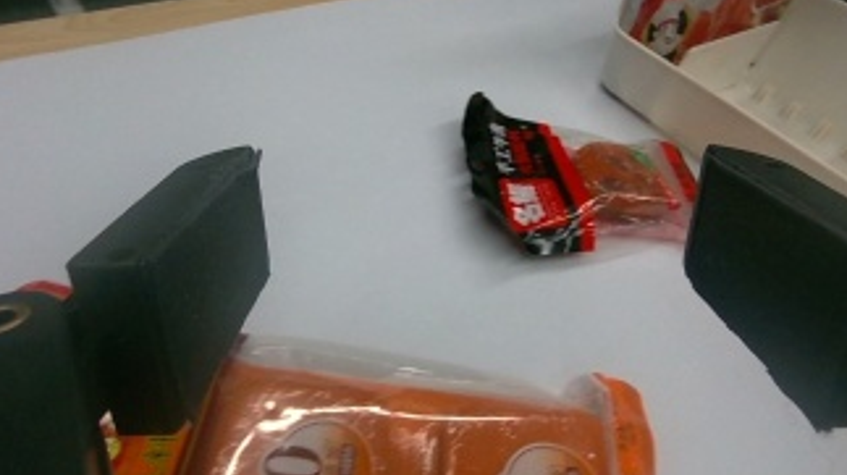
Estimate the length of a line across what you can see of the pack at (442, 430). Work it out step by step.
Actual size ≈ 17.5 cm
Opposite edges: (200, 430), (649, 430)
Size in pixels = 649 - 200 = 449 px
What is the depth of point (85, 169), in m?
0.29
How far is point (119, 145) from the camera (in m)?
0.30
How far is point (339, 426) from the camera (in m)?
0.20
